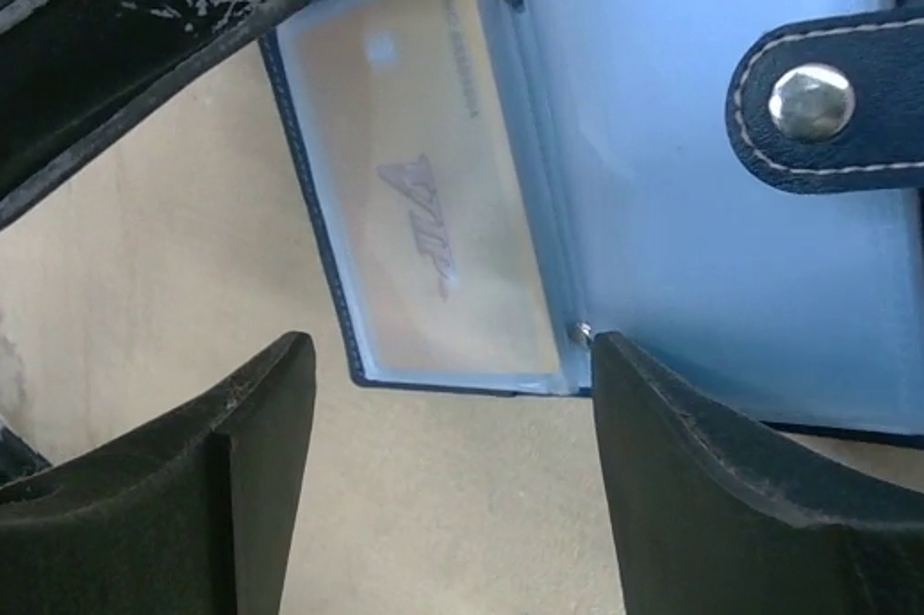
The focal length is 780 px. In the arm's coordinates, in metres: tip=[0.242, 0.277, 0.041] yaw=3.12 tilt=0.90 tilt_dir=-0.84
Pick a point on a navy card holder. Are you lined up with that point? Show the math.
Navy card holder: at (675, 104)
Spot straight below the gripper: (519, 319)
Gap right in the picture ≈ 0.034 m
Gap up in the picture ≈ 0.047 m
Picture right, in the arm's axes = (cos(yaw), sin(yaw)) = (cos(3.12), sin(3.12)) = (-1.000, 0.022)
Picture up, in the arm's axes = (-sin(yaw), cos(yaw)) = (-0.022, -1.000)
Move = gap right · picture right + gap up · picture up = 0.034 · (-1.000, 0.022) + 0.047 · (-0.022, -1.000) = (-0.035, -0.046) m
New position = tip + move = (0.242, 0.277) + (-0.035, -0.046) = (0.207, 0.231) m
Distance to move = √((-0.035)² + (-0.046)²) = 0.058 m
Lined up (within 0.02 m)? 0.058 ≥ 0.02, so no
